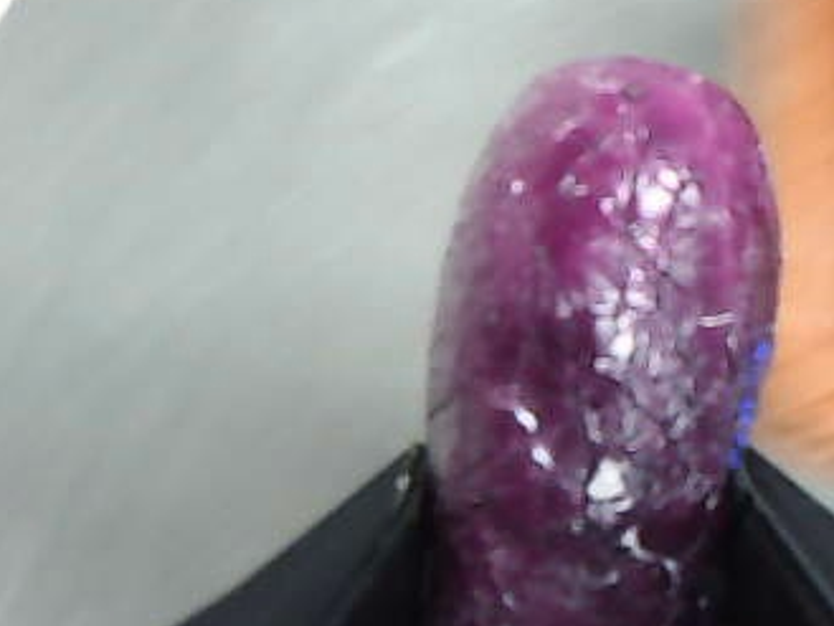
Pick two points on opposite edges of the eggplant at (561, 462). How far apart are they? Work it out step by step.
Real size ≈ 2.9 cm
Endpoints: (427, 443), (725, 486)
Apparent size = √((725 - 427)² + (486 - 443)²) = 301 px
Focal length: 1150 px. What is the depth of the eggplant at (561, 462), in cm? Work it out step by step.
Depth = focal length × real size / apparent size = 1150 × 2.9 / 301 = 11.1 cm
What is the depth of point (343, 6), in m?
0.611
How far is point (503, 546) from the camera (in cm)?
10.5
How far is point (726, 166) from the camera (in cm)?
10.5
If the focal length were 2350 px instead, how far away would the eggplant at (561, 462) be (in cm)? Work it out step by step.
Depth = focal length × real size / apparent size = 2350 × 2.9 / 301 = 22.6 cm
